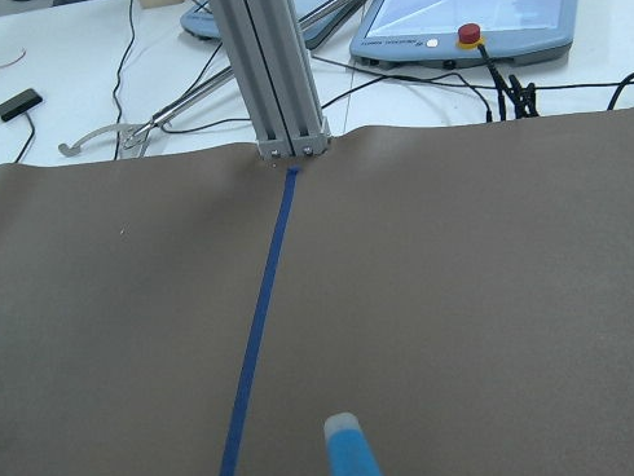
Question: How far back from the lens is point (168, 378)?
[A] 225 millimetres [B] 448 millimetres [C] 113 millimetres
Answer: B

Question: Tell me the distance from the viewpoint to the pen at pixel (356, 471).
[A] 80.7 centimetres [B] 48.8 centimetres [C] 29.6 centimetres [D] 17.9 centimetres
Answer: D

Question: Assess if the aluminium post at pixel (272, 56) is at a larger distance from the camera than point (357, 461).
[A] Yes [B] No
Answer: A

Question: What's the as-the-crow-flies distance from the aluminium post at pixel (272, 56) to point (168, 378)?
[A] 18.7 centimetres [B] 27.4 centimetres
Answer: B

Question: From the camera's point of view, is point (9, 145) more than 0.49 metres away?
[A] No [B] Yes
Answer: B

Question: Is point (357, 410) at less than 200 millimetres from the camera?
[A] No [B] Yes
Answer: A

